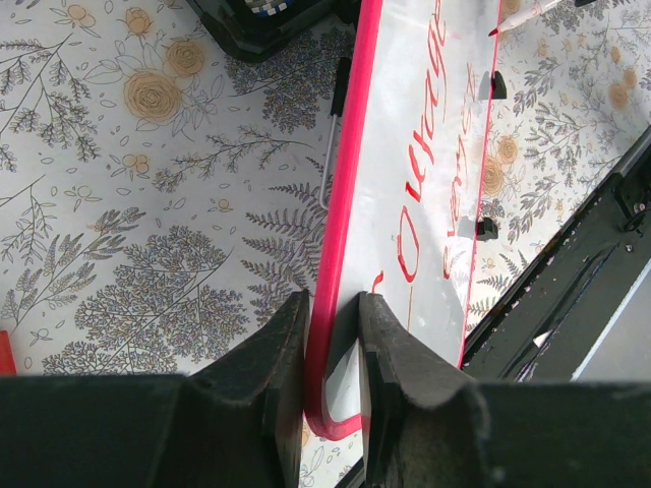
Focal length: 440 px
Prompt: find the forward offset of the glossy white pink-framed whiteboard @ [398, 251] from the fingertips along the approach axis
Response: The glossy white pink-framed whiteboard @ [398, 251] is 3.6 centimetres ahead.

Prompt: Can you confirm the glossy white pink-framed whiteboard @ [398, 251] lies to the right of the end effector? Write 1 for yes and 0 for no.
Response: 1

